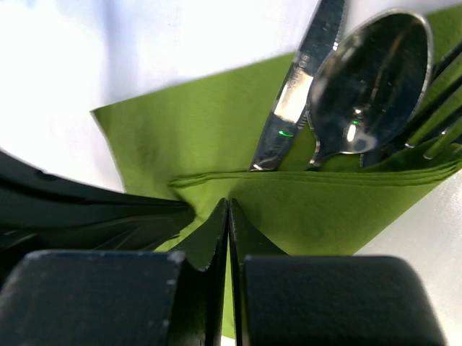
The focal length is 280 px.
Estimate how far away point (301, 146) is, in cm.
12.4
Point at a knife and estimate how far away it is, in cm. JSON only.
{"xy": [287, 118], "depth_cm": 12.2}
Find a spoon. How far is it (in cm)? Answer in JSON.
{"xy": [366, 93], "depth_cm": 9.8}
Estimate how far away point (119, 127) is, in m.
0.20
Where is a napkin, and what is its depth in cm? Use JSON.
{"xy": [183, 140], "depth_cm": 16.5}
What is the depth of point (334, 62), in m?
0.10
